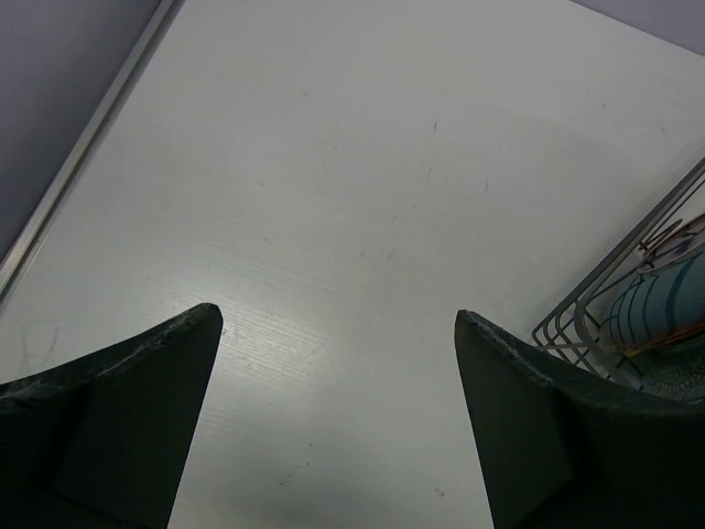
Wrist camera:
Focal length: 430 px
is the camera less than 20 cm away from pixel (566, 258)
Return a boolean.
false
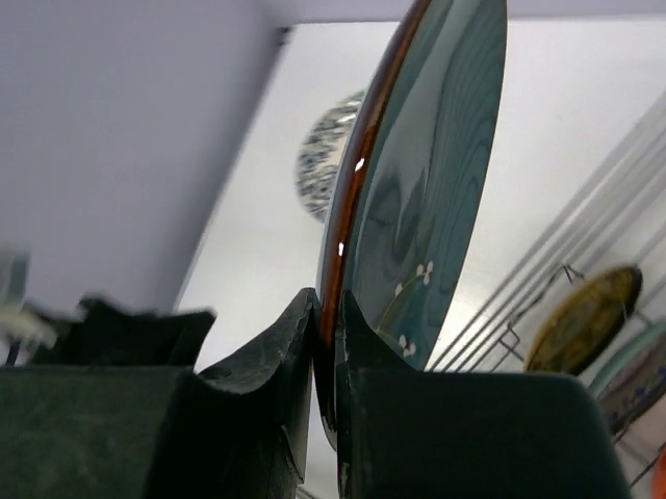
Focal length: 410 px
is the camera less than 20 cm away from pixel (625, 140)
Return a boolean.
false
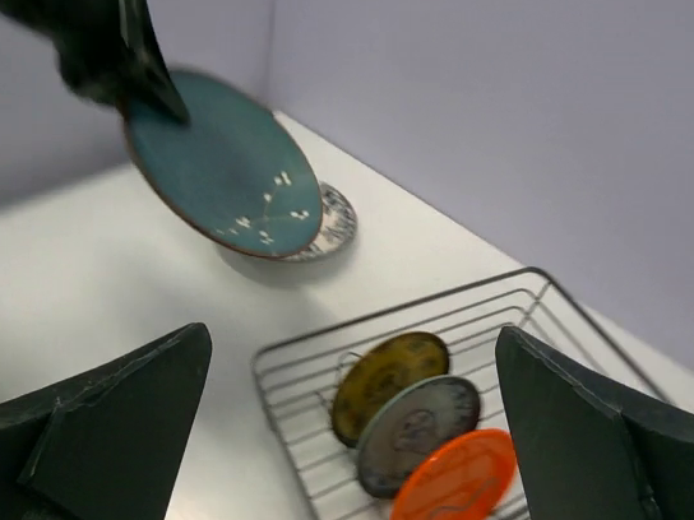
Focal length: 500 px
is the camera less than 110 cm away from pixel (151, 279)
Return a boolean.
true
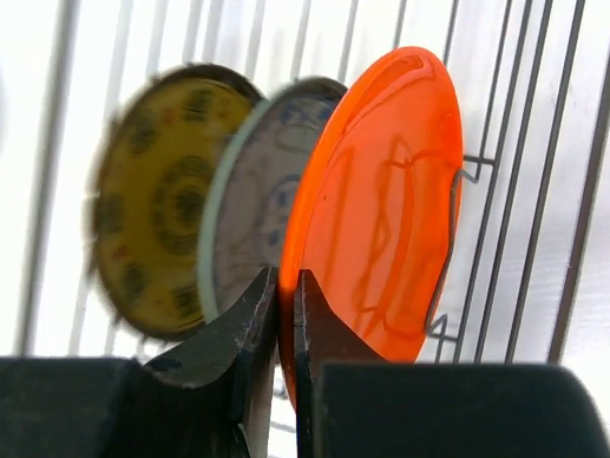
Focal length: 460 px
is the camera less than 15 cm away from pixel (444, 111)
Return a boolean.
false
